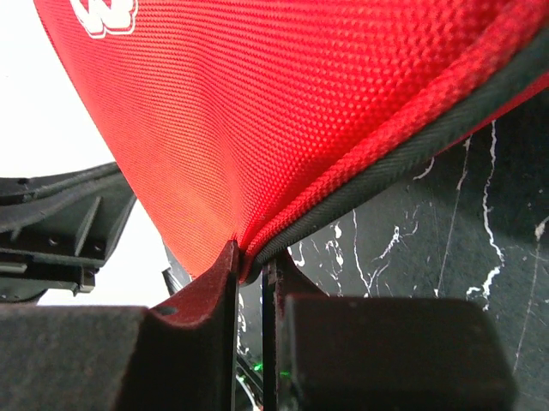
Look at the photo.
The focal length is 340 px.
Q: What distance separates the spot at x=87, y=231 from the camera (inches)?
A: 9.4in, roughly.
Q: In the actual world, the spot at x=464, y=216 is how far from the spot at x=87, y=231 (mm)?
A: Straight line: 237mm.
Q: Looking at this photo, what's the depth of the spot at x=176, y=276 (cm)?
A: Its depth is about 66.8cm.
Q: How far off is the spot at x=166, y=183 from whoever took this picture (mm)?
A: The camera is 156mm from the spot at x=166, y=183.
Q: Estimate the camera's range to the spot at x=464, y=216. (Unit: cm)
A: Roughly 14.9cm from the viewpoint.
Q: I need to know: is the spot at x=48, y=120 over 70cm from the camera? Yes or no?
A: No
